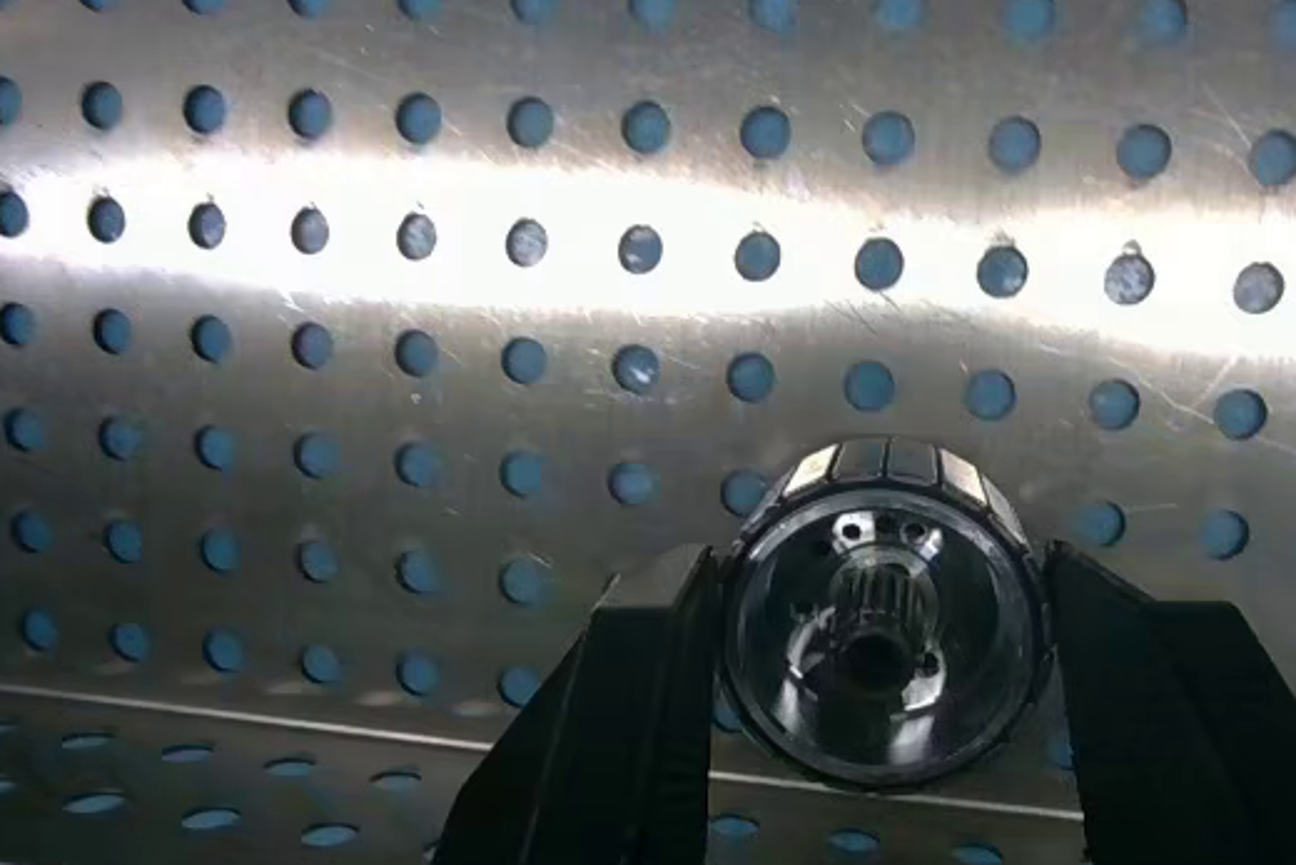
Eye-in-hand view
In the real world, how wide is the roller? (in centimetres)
3.2

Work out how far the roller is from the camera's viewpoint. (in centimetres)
9.8

